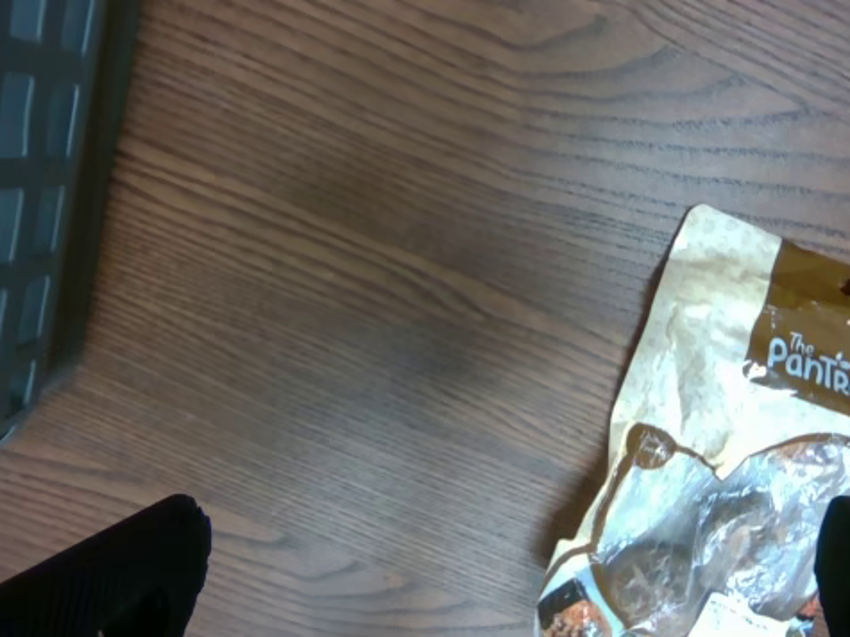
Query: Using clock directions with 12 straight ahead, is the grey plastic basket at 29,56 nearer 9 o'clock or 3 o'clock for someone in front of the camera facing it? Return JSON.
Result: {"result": "3 o'clock"}
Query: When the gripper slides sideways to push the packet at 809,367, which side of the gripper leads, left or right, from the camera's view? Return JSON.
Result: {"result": "right"}
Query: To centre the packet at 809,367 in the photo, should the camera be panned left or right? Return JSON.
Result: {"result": "right"}
